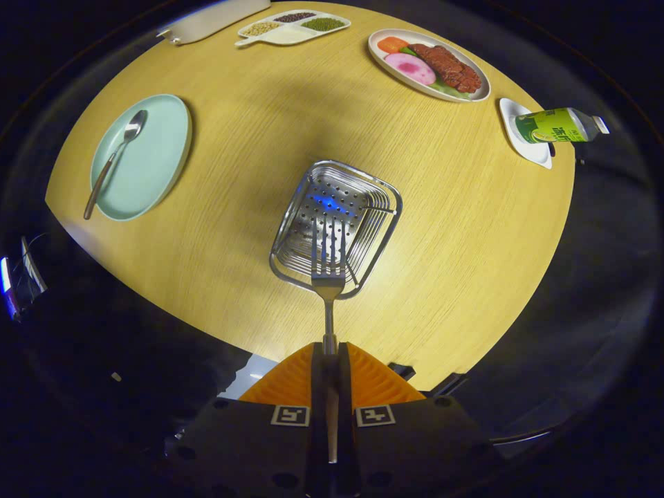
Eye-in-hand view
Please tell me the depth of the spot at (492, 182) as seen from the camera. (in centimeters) 24.8 cm.
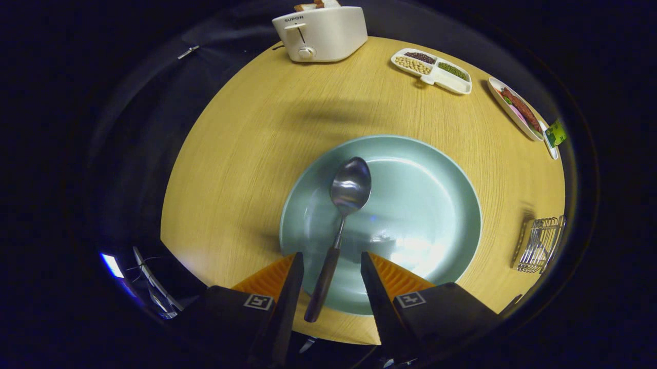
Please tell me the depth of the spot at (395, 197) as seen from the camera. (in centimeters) 17.0 cm.
